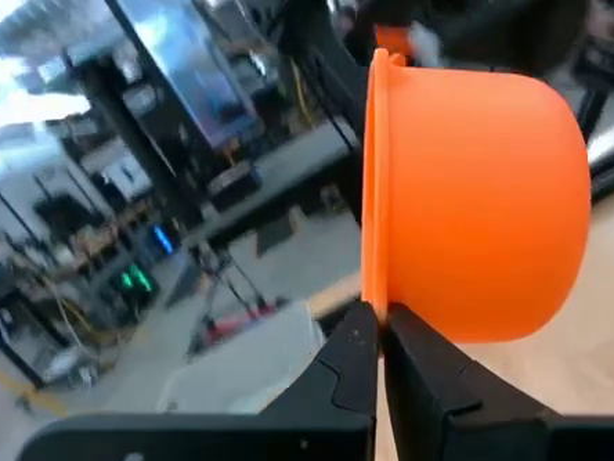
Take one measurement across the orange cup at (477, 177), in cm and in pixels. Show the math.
Physical size ≈ 7.2 cm
Opposite edges: (468, 340), (483, 72)
Apparent size = √((483 − 468)² + (340 − 72)²) = 268 px
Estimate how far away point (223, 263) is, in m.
0.99
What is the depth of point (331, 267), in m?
2.96
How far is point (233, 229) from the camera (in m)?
0.93
